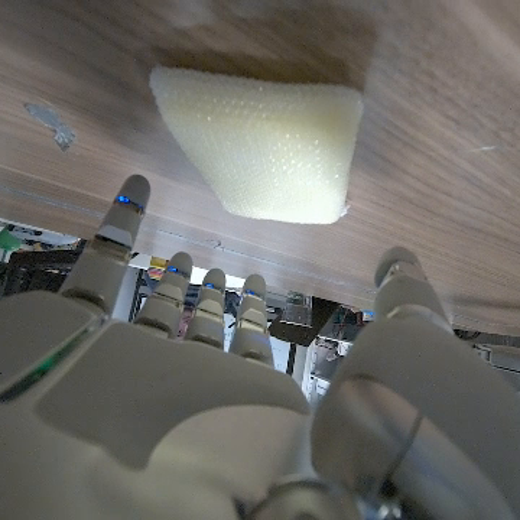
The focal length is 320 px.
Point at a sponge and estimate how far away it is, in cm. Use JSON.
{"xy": [263, 132], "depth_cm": 11.2}
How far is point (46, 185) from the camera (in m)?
0.291
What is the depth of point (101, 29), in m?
0.104
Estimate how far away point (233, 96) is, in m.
0.108
